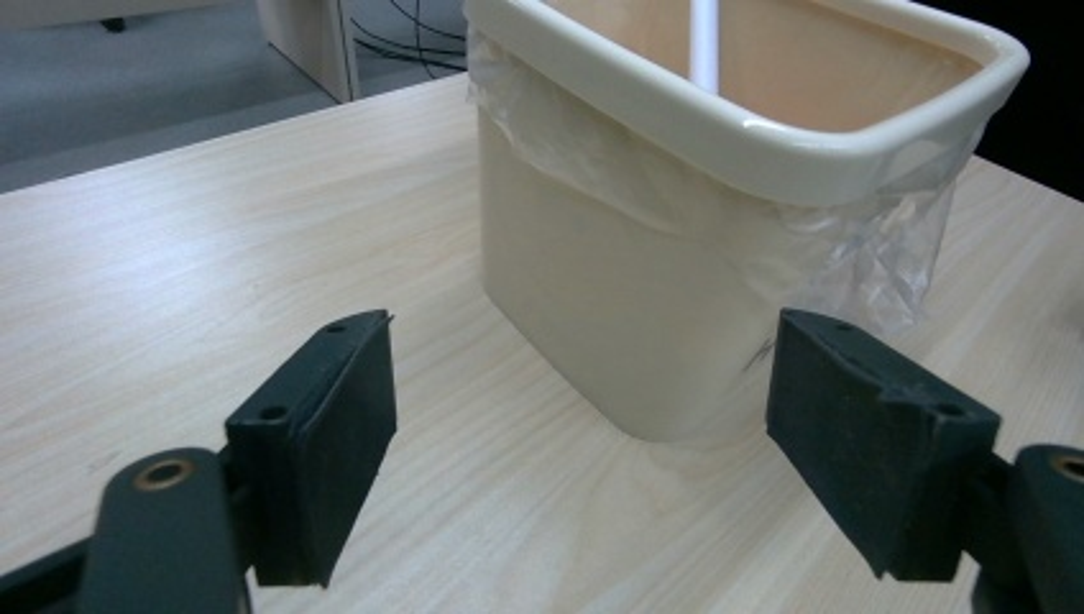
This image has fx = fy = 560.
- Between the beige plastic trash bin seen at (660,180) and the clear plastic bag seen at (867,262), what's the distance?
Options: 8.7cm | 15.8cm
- 8.7cm
